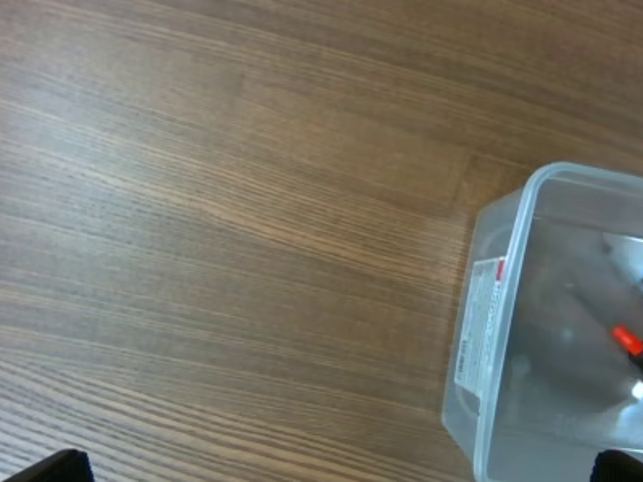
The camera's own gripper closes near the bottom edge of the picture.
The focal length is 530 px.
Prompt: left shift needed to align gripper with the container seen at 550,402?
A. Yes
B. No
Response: B

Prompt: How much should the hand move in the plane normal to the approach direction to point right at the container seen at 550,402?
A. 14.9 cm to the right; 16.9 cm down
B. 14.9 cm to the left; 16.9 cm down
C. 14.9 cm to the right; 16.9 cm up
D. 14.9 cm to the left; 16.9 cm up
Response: A

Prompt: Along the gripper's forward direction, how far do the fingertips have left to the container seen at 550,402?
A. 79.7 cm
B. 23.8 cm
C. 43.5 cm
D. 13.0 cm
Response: B

